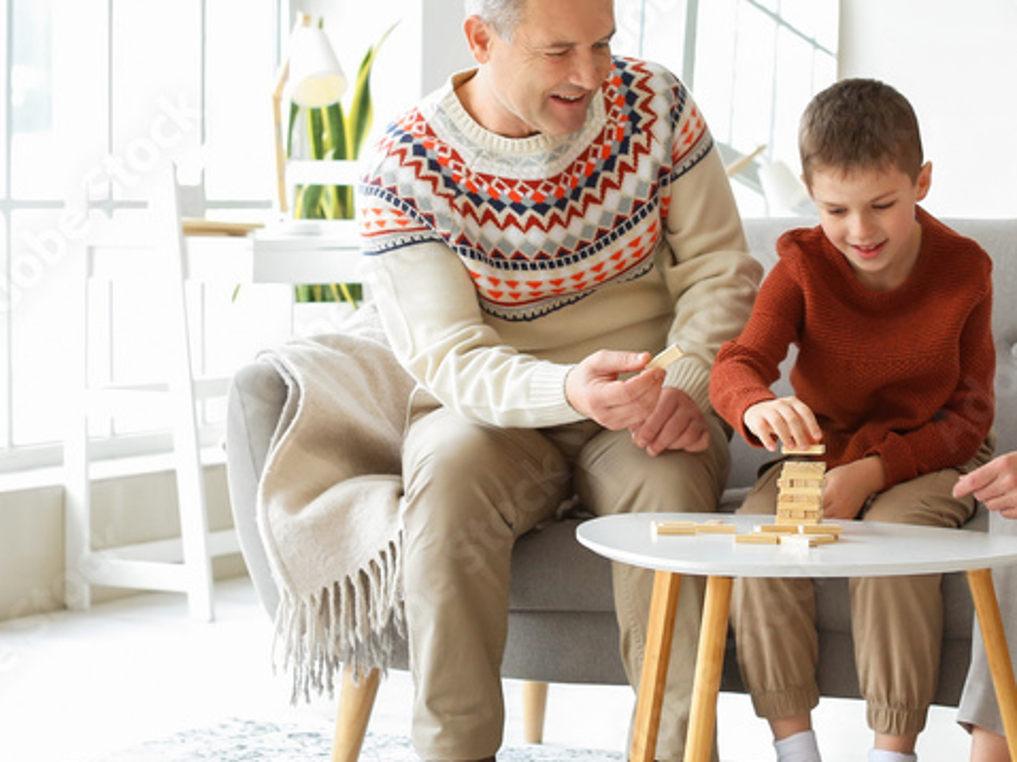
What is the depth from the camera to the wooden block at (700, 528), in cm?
221.9
